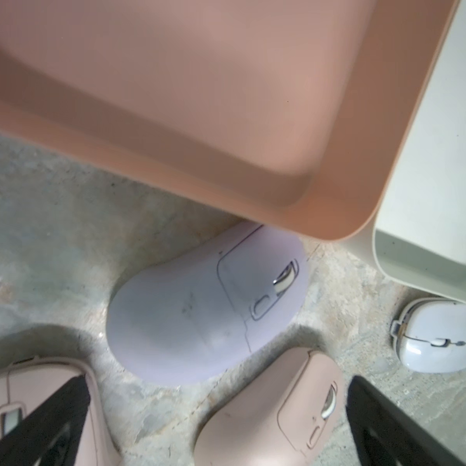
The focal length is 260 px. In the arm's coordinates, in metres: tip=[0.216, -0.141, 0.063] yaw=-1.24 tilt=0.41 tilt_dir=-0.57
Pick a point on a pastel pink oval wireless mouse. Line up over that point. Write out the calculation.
Pastel pink oval wireless mouse: pixel (273, 426)
Where the gripper would land: (200, 348)
Offset right in the image ≈ 0.045 m
Offset up in the image ≈ -0.063 m
Image right, in the arm's axes = (cos(yaw), sin(yaw)) = (cos(-1.24), sin(-1.24)) = (0.325, -0.946)
Image up, in the arm's axes = (-sin(yaw), cos(yaw)) = (0.946, 0.325)
Move = offset right × image right + offset up × image up = 0.045 × (0.325, -0.946) + (-0.063) × (0.946, 0.325) = (-0.045, -0.063) m
Goal = tip + move = (0.216, -0.141) + (-0.045, -0.063) = (0.171, -0.204) m
Distance to move = √((-0.045)² + (-0.063)²) = 0.077 m
Already lined up (within 0.02 m)? 0.077 ≥ 0.02, so no
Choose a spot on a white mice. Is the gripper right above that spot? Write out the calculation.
White mice: pixel (199, 311)
Where the gripper would land: (200, 348)
Offset right in the image ≈ 0.000 m
Offset up in the image ≈ 0.016 m
Image right, in the arm's axes = (cos(yaw), sin(yaw)) = (cos(-1.24), sin(-1.24)) = (0.325, -0.946)
Image up, in the arm's axes = (-sin(yaw), cos(yaw)) = (0.946, 0.325)
Move = offset right × image right + offset up × image up = 0.000 × (0.325, -0.946) + 0.016 × (0.946, 0.325) = (0.015, 0.005) m
Goal = tip + move = (0.216, -0.141) + (0.015, 0.005) = (0.231, -0.136) m
Distance to move = √(0.015² + 0.005²) = 0.016 m
Lined up (within 0.02 m)? 0.016 < 0.02, so yes
